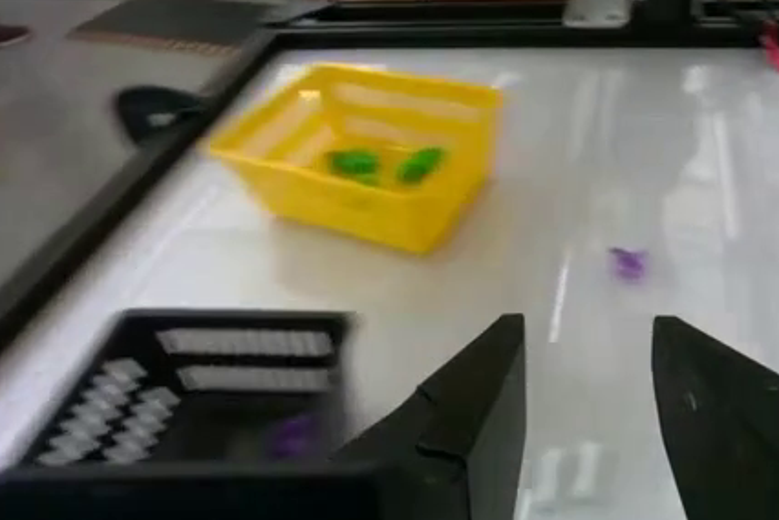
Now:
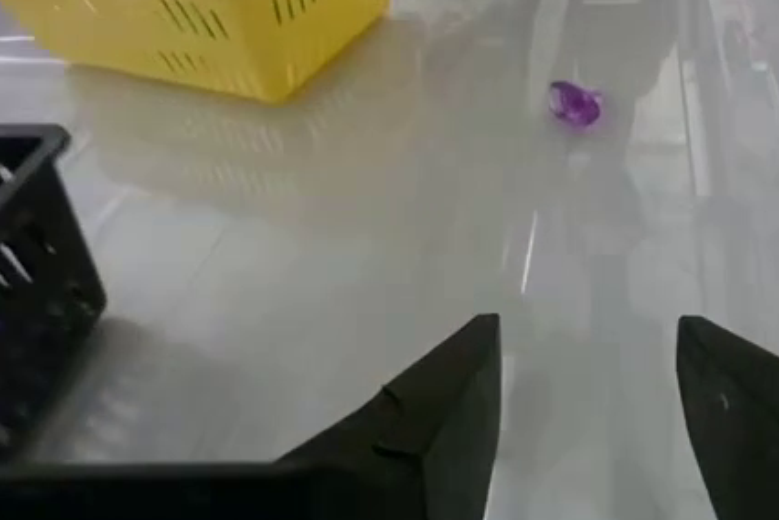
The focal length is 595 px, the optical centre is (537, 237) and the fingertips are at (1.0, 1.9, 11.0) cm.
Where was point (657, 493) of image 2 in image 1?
out of view
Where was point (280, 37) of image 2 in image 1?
[428, 216]
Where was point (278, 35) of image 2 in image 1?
[427, 215]
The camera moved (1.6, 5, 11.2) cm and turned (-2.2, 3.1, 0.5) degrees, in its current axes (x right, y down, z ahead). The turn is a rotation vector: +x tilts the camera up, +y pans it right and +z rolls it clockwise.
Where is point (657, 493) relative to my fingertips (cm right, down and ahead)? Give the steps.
In image 1: out of view, so can't triangulate
Estimated depth: about 12.8 cm
Right of the camera = (x - centre x) * depth / focal length = (657 - 537) * 12.8 / 595 = 2.6 cm
Down from the camera = (y - centre y) * depth / focal length = (493 - 237) * 12.8 / 595 = 5.5 cm
Offset = (right, down, depth) - fingertips = (2.6, 5.5, 12.8) - (1.0, 1.9, 11.0) = (1.6, 3.6, 1.8) cm
Between the fingers? no
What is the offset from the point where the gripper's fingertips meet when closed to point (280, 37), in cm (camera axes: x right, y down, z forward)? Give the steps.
In image 1: (428, 216)
Lens distortion: small
With the camera's turn undone = (428, 216) rotated by (2.2, -3.1, -0.5) degrees = (394, 194)
Shift in y = 194 - 37 = 157 px
Pixels from centre = 194 - 237 = -43 px
Depth = (focal length * move down - pixels from centre * move ahead) / shift = (595 * 5 - (-43) * 11.2) / 157 = (2975 - (-481.6)) / 157 = 3456.6 / 157 = 22.0 cm
Right of the camera = (x - centre x) * depth / focal length = (280 - 537) * 22.0 / 595 = -9.5 cm
Down from the camera = (y - centre y) * depth / focal length = (37 - 237) * 22.0 / 595 = -7.4 cm
Offset = (right, down, depth) - fingertips = (-9.5, -7.4, 22.0) - (1.0, 1.9, 11.0) = (-10.5, -9.3, 11.0) cm
Between the fingers? no
